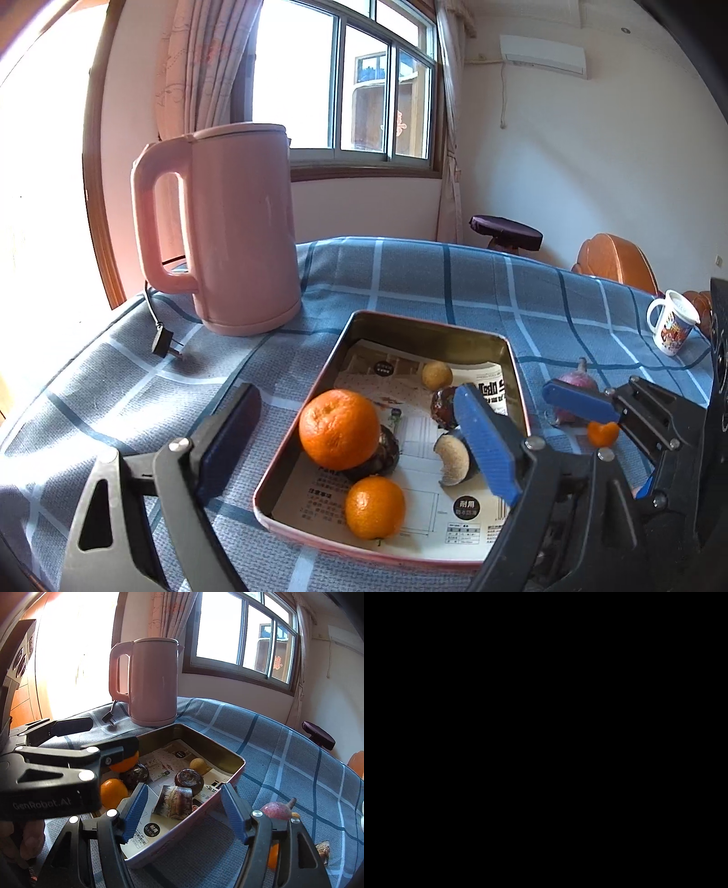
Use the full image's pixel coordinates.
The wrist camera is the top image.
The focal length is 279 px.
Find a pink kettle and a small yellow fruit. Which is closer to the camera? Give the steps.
Pink kettle: pixel (237, 228), depth ~ 25.0 cm
Small yellow fruit: pixel (437, 375), depth ~ 22.2 cm
Comparison: 22.2 < 25.0
Closer to the camera: small yellow fruit
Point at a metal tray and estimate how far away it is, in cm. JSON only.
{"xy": [427, 328], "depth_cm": 25.0}
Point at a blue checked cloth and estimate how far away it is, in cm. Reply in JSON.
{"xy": [136, 385], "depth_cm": 20.2}
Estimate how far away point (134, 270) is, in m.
0.72
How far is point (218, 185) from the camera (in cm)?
22.2
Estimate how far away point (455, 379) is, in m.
0.24
